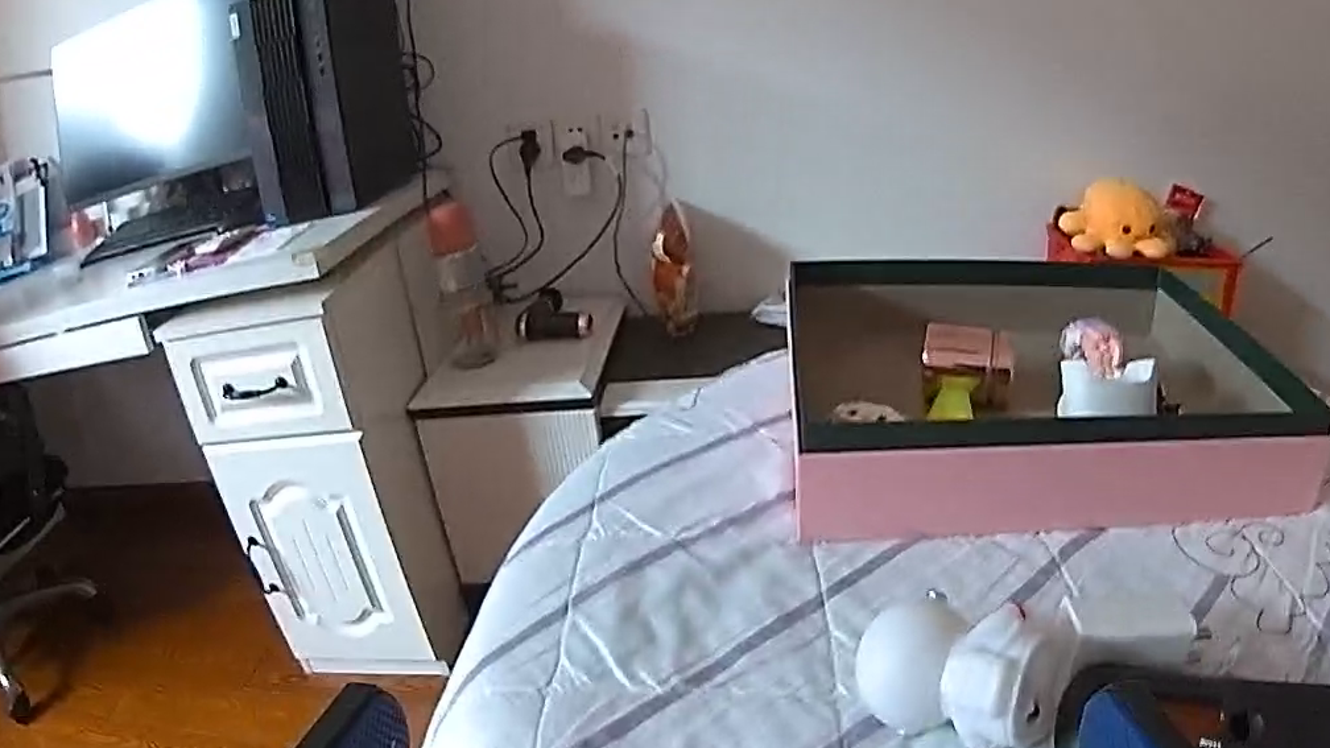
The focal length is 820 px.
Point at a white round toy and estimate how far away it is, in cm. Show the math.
Position in the image: (905, 643)
Edge pixels: (891, 728), (922, 597)
Span in pixels = sqrt((922 - 891)^2 + (728 - 597)^2) = 135 px
Real span ≈ 4.6 cm
Depth = focal length * real span / span in pixels = 820 * 4.6 / 135 = 27.9 cm
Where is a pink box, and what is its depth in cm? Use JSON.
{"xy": [1243, 446], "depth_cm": 33.8}
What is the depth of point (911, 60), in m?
1.273
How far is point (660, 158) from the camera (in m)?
1.365
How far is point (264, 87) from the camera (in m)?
0.950
